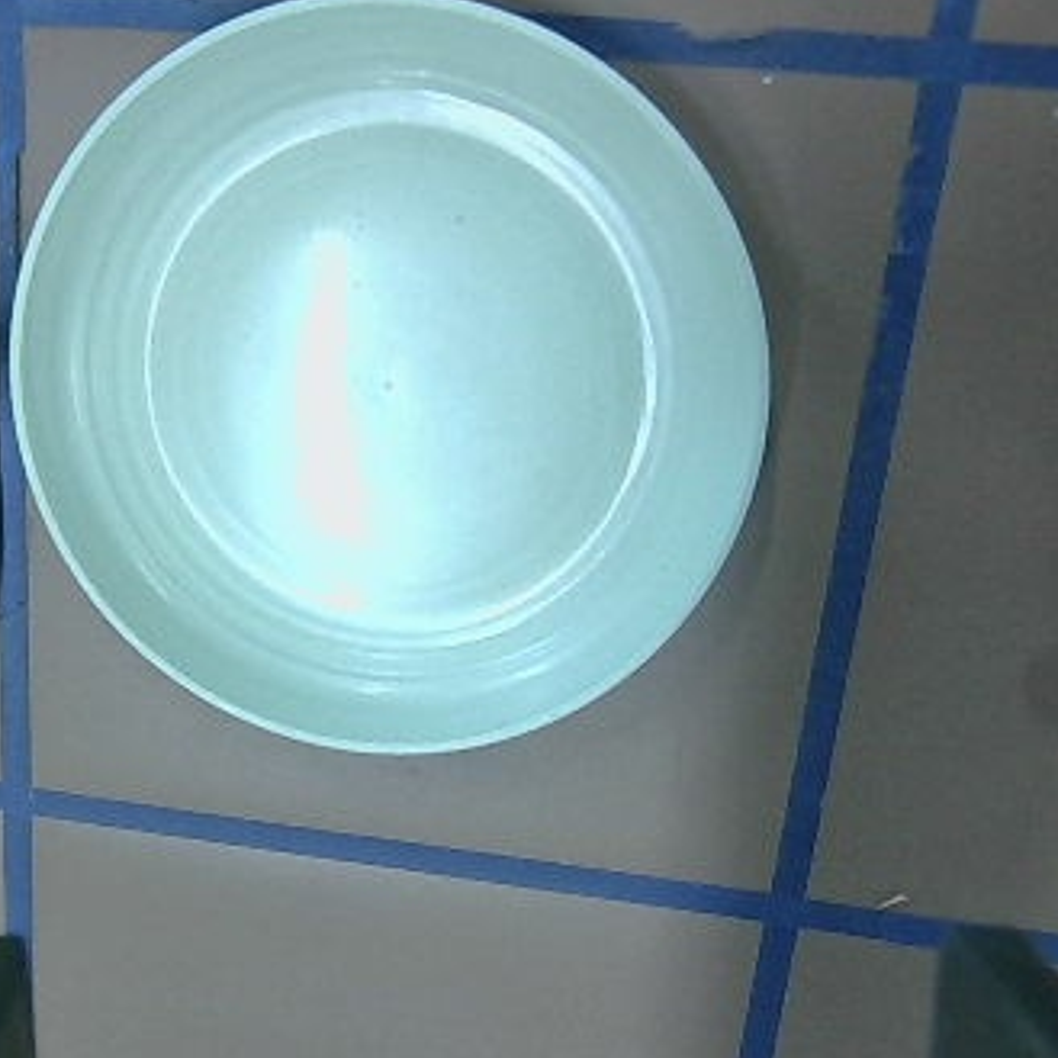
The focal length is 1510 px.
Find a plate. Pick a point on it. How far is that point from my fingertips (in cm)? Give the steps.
Where the fingertips would meet: pixel (479, 962), depth ≈ 15.9 cm
Plate: pixel (387, 371), depth ≈ 40.1 cm
Ahead = object depth − fingertip depth = 40.1 − 15.9 = 24.2 cm
Right of the fingertips ≈ -0.7 cm
Down from the fingertips ≈ -9.9 cm
Distance = √(ahead² + right² + down²) = √(24.2² + (-0.7)² + (-9.9)²) = 26.2 cm
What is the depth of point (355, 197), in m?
0.39
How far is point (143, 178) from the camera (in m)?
0.39
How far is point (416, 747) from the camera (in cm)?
41.3
